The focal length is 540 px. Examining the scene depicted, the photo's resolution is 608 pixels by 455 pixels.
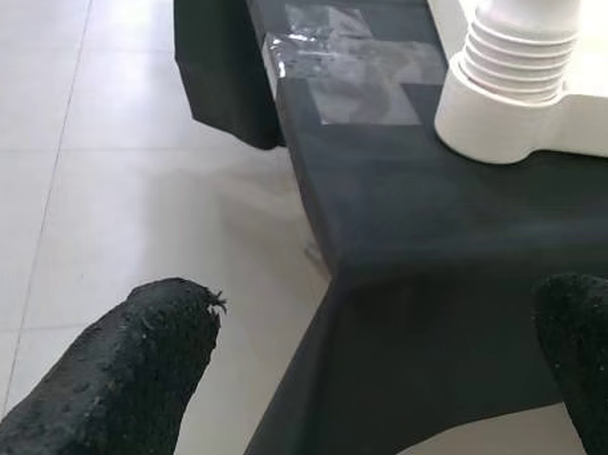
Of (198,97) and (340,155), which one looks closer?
(340,155)

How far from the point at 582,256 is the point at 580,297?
15.8cm

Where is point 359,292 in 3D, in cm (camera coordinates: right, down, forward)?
(2.2, 2.6, 21.5)

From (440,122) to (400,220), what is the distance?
2.73 inches

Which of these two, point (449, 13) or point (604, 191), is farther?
point (449, 13)

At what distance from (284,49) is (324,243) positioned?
0.471ft

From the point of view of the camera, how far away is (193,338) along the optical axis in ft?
0.297

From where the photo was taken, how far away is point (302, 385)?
0.804ft

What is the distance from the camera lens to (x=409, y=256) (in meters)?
0.213

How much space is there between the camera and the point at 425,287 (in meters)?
0.220

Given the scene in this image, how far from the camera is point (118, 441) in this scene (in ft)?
0.212

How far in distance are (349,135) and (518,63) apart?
82 millimetres

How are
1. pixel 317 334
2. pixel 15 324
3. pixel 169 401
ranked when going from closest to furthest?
pixel 169 401, pixel 317 334, pixel 15 324

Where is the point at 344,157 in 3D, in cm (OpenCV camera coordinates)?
(1.9, -3.2, 24.9)

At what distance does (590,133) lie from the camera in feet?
0.845

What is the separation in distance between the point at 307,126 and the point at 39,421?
218 mm

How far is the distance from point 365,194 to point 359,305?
48 millimetres

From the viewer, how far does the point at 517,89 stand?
23.9 centimetres

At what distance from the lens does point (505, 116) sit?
238mm

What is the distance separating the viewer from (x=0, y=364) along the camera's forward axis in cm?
93.3

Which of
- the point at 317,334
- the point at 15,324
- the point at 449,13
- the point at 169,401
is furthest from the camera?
the point at 15,324

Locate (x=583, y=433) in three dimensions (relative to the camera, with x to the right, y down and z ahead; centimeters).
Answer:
(4.4, 3.2, 8.1)

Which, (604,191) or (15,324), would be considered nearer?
(604,191)
